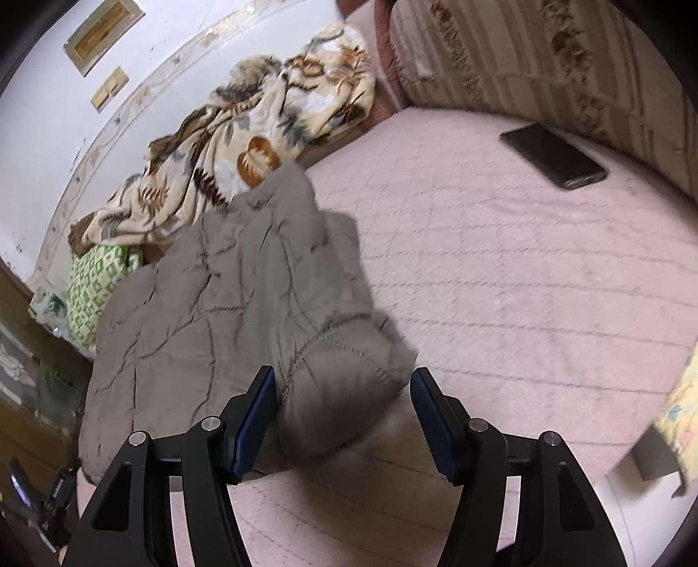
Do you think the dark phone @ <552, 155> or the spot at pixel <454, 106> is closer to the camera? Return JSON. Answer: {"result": "dark phone @ <552, 155>"}
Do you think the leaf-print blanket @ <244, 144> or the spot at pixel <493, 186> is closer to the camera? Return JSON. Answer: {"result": "spot at pixel <493, 186>"}
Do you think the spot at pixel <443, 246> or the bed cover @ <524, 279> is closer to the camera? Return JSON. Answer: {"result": "bed cover @ <524, 279>"}
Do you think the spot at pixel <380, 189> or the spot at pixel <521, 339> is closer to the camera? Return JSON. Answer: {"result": "spot at pixel <521, 339>"}
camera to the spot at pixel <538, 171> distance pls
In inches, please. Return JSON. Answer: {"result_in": 8.4}
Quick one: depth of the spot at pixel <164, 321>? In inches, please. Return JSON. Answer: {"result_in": 8.0}
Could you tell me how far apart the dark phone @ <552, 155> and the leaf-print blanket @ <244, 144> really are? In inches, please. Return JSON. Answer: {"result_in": 23.7}
